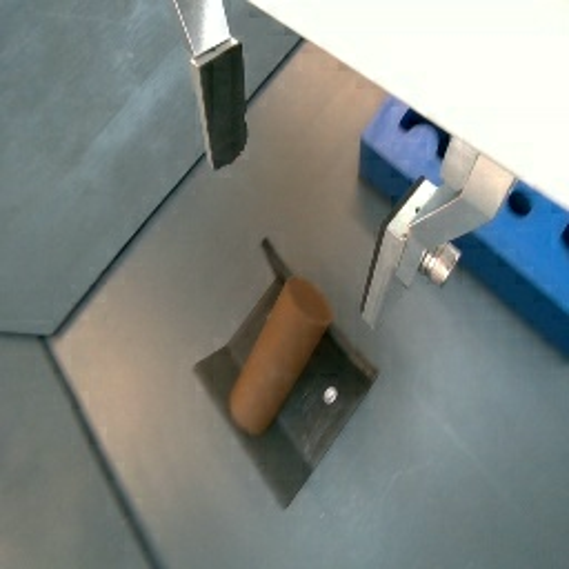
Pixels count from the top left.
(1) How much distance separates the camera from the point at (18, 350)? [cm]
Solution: 36.7
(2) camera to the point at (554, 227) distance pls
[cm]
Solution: 27.1
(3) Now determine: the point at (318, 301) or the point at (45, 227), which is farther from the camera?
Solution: point at (45, 227)
